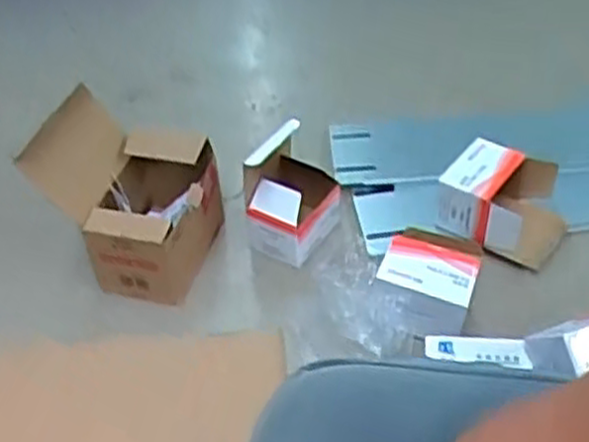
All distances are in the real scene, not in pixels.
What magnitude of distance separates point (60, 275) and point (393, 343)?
44.6 centimetres

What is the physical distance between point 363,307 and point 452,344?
0.11 meters

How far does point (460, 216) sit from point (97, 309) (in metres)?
0.50

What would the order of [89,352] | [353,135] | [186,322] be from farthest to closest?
[353,135] > [186,322] > [89,352]

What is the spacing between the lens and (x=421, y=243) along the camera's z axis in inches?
37.50

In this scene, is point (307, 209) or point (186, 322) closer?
point (186, 322)

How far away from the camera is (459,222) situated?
3.528ft

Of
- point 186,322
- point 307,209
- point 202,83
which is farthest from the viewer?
point 202,83

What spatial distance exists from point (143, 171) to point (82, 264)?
143 mm

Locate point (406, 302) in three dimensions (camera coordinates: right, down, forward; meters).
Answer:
(0.124, 0.091, 0.884)

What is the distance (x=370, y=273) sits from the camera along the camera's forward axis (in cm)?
101.0

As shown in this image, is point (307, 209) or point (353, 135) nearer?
point (307, 209)

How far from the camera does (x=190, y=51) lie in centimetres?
128.0

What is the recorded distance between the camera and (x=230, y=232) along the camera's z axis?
1.06 m

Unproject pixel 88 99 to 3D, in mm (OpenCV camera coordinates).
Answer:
(-259, -153, 994)

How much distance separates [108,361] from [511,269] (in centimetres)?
58.8

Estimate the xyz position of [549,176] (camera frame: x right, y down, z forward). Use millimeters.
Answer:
(356, -61, 1113)

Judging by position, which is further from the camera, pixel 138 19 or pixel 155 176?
pixel 138 19

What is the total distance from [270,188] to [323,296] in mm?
162

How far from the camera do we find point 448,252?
959 mm

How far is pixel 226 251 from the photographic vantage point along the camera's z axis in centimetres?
101.8

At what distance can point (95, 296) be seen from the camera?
1.03 metres

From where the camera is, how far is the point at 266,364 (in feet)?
1.88
